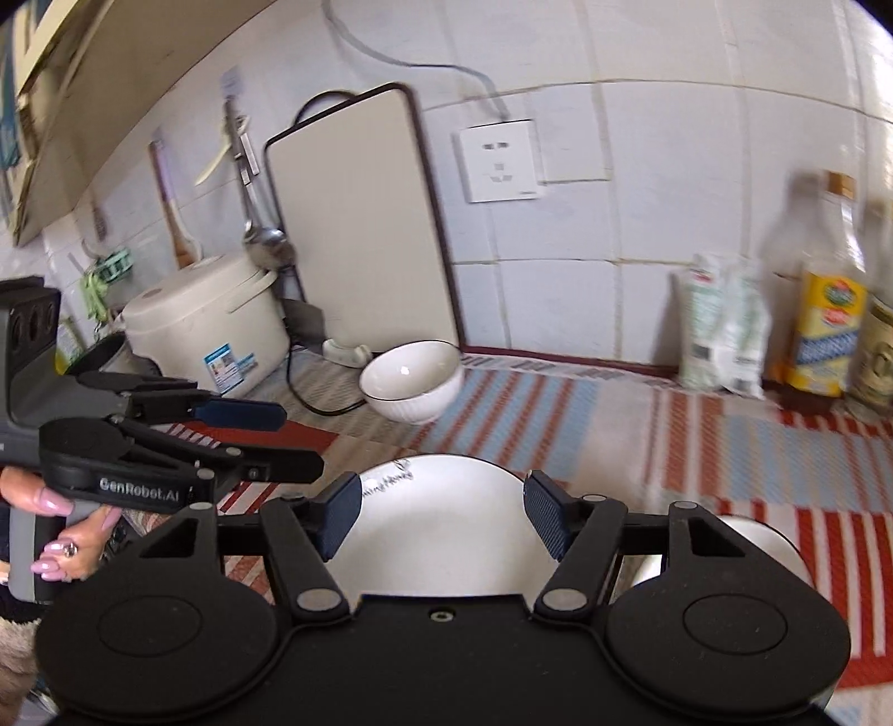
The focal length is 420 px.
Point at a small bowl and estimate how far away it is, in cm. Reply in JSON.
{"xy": [413, 381], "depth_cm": 50.4}
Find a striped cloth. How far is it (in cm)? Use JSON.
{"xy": [643, 442], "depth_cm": 37.2}
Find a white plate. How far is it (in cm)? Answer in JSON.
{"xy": [441, 525], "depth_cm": 33.9}
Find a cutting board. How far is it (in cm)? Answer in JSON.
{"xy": [349, 172], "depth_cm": 47.9}
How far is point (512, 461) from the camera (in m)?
0.396
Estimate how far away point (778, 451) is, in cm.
30.8
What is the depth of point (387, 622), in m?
0.053
